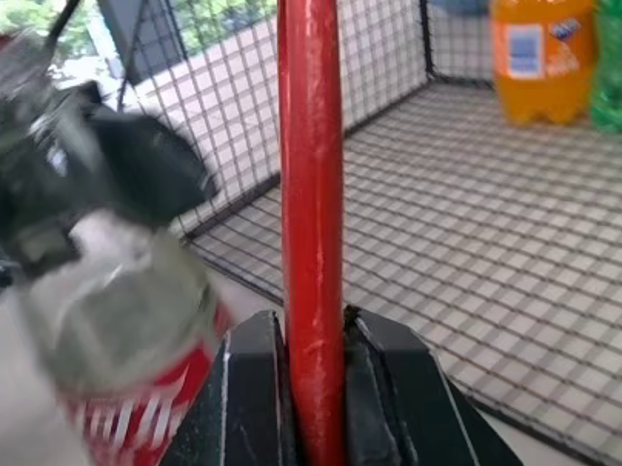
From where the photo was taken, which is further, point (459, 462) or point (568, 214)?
point (568, 214)

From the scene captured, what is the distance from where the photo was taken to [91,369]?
132mm

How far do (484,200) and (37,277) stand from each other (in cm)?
27.2

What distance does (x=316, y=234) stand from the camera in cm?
6.8

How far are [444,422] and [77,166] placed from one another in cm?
9.4

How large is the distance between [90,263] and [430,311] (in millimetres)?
190

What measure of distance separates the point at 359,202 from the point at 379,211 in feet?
0.055

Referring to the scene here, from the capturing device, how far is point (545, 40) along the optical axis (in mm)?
357

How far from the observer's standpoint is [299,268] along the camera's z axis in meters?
0.068

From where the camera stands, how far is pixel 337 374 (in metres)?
0.069

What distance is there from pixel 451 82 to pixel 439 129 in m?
0.073

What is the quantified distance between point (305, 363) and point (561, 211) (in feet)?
0.945

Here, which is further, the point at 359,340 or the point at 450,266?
the point at 450,266

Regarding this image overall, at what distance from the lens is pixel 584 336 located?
25.6cm

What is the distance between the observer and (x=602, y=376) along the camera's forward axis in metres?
0.238

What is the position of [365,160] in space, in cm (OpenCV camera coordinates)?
(3.5, -4.8, 41.4)

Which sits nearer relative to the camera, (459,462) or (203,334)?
(459,462)

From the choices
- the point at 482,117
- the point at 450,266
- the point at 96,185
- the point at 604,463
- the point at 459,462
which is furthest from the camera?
the point at 482,117

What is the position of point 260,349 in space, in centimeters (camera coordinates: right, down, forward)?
(-0.6, 1.5, 7.6)

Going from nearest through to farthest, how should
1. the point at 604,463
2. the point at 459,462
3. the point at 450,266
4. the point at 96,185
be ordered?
the point at 459,462 < the point at 96,185 < the point at 604,463 < the point at 450,266

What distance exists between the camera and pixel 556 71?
363mm

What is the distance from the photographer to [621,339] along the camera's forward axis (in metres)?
0.251

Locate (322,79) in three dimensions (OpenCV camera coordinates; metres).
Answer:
(0.001, -0.017, 0.069)
